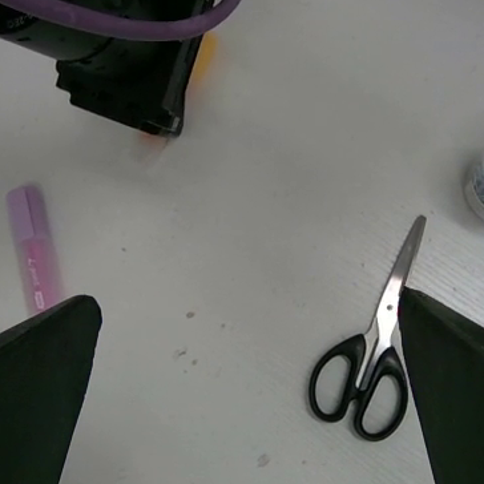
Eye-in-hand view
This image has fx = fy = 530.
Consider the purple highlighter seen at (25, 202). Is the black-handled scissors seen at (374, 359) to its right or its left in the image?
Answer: Right.
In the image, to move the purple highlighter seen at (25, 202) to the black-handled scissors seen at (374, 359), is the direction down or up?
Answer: Down.
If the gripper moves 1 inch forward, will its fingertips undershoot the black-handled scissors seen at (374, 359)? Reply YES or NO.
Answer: YES.
